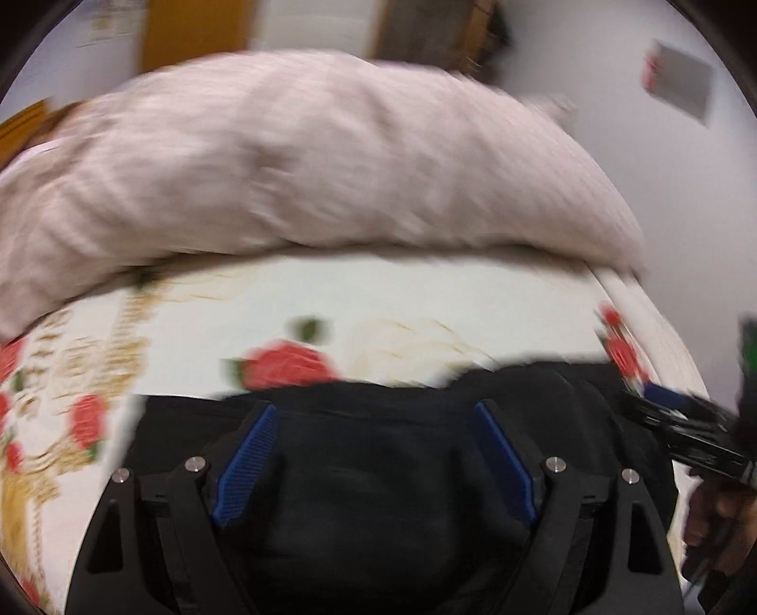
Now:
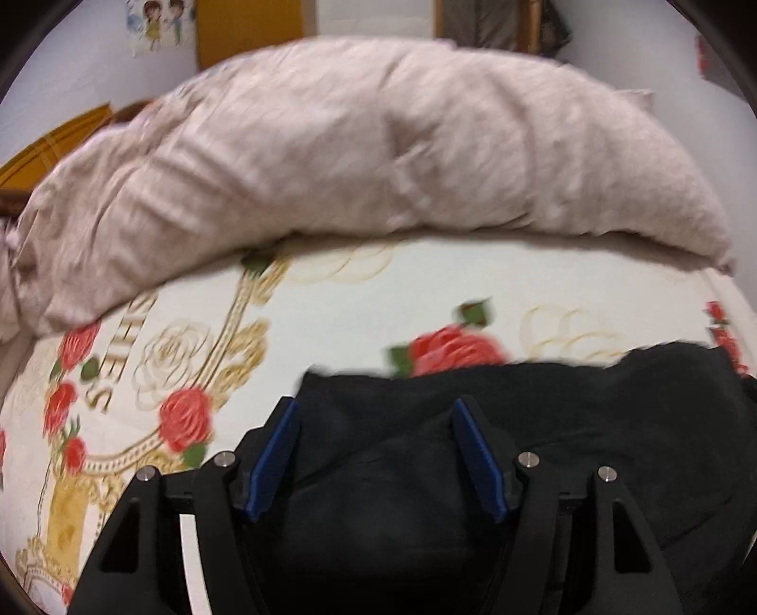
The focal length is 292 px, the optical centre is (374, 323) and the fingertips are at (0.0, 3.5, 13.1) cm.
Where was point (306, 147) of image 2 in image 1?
[176, 178]
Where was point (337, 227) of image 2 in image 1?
[208, 250]
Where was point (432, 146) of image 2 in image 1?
[291, 169]
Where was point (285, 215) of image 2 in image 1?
[163, 240]
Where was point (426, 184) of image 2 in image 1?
[285, 206]
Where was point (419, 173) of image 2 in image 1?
[278, 196]
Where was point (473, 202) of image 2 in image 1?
[332, 220]
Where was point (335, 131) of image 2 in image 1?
[201, 161]
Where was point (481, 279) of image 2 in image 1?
[332, 294]
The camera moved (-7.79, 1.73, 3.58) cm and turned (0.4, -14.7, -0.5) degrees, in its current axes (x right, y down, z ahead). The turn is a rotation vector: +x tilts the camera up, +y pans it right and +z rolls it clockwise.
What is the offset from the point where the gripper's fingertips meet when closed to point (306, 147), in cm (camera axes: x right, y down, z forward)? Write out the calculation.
In image 1: (176, 178)
Lens distortion: too large to triangulate
Depth ≈ 24.4 cm
Right of the camera ≈ -6.7 cm
Down from the camera ≈ -17.4 cm
From the fingertips = (right, down, depth) − fingertips = (-6.7, -17.4, 24.4) − (0.0, 3.5, 13.1) = (-6.7, -20.9, 11.3) cm
Would the fingertips close on that exact spot? no
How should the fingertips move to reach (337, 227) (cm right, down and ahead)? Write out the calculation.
In image 1: (208, 250)
Lens distortion: too large to triangulate
Depth ≈ 31.3 cm
Right of the camera ≈ -4.2 cm
Down from the camera ≈ -10.8 cm
From the fingertips = (right, down, depth) − fingertips = (-4.2, -10.8, 31.3) − (0.0, 3.5, 13.1) = (-4.2, -14.3, 18.2) cm
Would the fingertips close on that exact spot? no
